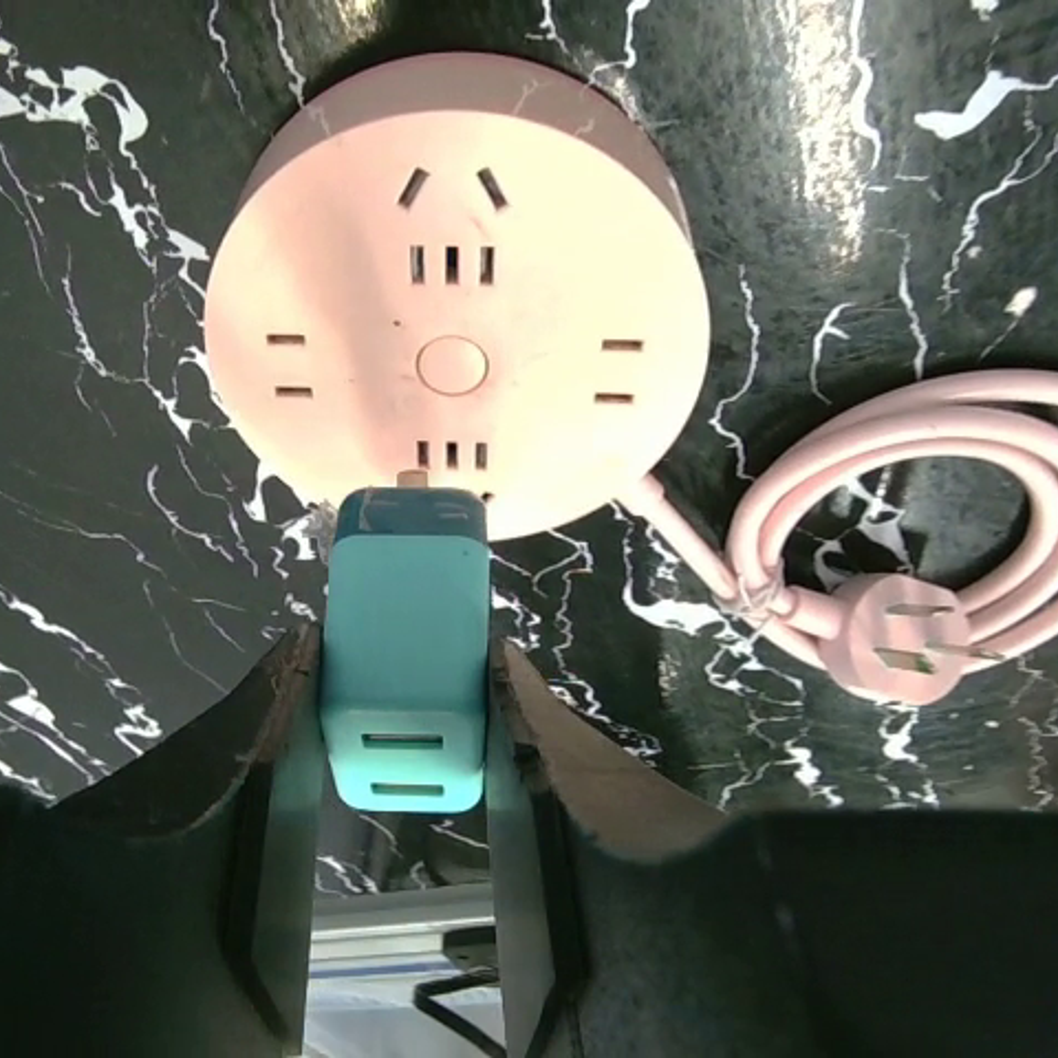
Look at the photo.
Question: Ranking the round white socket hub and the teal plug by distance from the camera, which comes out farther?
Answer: My answer is the round white socket hub.

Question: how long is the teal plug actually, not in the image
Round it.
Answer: Around 5 centimeters long.

